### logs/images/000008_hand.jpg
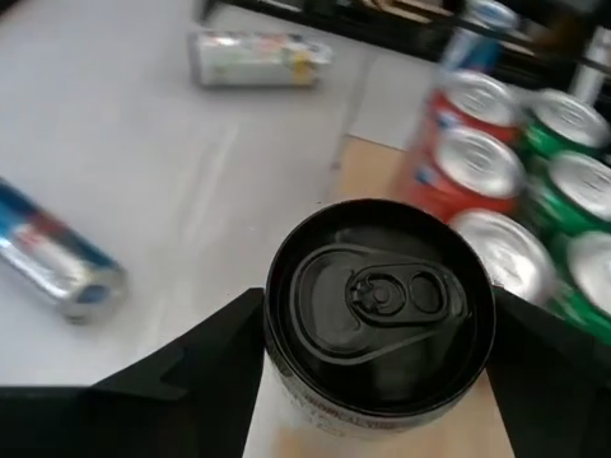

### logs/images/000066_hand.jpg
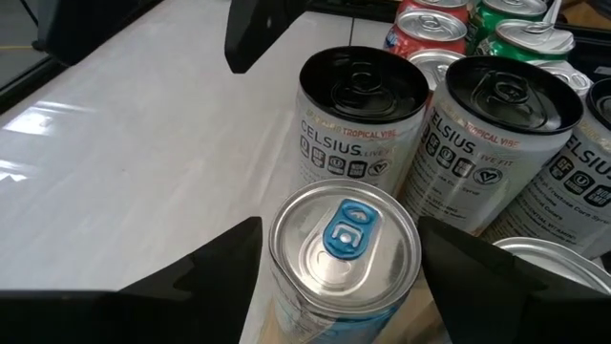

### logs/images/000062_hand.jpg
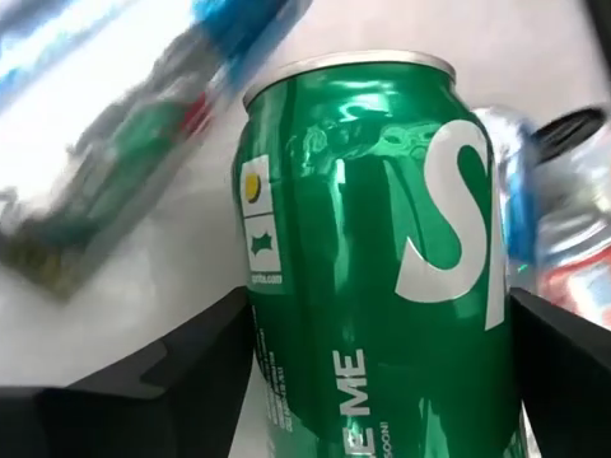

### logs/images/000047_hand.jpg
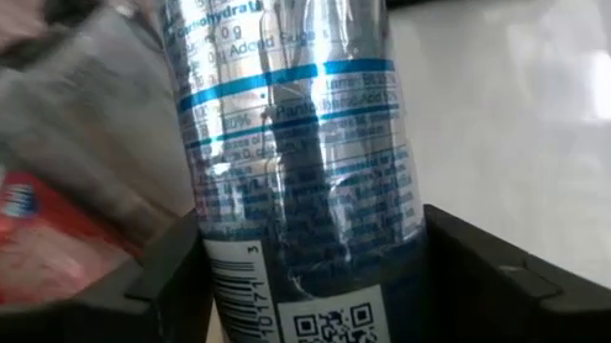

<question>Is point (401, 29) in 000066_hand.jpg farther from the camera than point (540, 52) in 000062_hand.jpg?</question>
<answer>no</answer>
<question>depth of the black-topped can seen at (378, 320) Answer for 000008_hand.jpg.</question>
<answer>0.089 metres</answer>
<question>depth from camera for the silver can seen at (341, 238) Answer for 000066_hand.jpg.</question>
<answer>0.093 metres</answer>
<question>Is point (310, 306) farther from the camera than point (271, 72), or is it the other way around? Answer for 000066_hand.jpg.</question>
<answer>point (271, 72)</answer>
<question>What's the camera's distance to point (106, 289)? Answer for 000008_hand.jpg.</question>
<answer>0.314 metres</answer>
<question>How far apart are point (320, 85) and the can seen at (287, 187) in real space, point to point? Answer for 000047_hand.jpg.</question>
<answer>0.020 metres</answer>
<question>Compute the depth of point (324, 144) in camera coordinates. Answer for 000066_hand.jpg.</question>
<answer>0.125 metres</answer>
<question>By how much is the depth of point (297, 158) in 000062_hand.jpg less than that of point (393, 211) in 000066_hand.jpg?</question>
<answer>0.026 metres</answer>
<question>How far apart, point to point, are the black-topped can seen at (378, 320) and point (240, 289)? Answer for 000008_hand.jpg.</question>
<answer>0.282 metres</answer>
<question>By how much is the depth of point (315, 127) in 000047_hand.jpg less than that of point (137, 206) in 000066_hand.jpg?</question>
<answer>0.247 metres</answer>
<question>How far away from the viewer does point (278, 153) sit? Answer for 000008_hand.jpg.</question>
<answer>0.456 metres</answer>
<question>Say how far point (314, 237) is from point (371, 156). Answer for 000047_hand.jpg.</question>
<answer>0.019 metres</answer>
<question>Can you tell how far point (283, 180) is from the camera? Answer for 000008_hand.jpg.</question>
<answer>0.436 metres</answer>
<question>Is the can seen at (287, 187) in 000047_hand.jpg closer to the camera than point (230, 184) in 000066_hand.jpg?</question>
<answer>yes</answer>
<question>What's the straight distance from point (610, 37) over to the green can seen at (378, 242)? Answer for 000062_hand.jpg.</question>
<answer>0.412 metres</answer>
